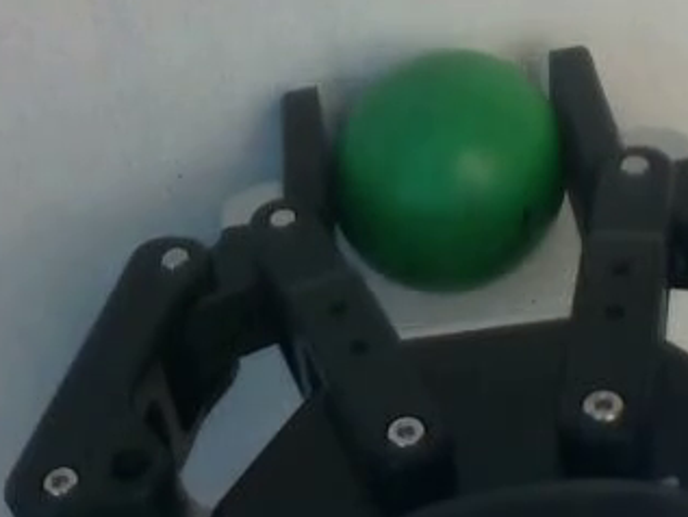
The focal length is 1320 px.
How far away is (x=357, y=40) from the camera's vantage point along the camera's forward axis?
0.837ft

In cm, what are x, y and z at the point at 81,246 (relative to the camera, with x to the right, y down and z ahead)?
(-5.4, -0.3, 27.2)

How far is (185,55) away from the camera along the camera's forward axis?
0.252 m

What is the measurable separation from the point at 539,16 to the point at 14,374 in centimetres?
13.4

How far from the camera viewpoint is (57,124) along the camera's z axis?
0.843ft

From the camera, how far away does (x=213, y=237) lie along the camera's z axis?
272 millimetres

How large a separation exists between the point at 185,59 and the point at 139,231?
3.9 centimetres

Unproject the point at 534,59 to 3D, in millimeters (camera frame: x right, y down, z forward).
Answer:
(37, -39, 261)

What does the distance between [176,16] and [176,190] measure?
0.121 feet

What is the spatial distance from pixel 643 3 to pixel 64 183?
118mm

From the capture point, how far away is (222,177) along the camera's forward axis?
10.49 inches

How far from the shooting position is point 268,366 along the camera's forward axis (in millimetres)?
293

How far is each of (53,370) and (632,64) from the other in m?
0.138

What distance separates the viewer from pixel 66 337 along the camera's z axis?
11.15 inches

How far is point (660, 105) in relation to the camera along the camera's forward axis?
0.271 m

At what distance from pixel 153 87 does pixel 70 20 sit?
0.066 ft

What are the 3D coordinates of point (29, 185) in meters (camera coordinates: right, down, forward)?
(-0.063, -0.015, 0.263)

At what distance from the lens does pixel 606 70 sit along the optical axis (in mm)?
265
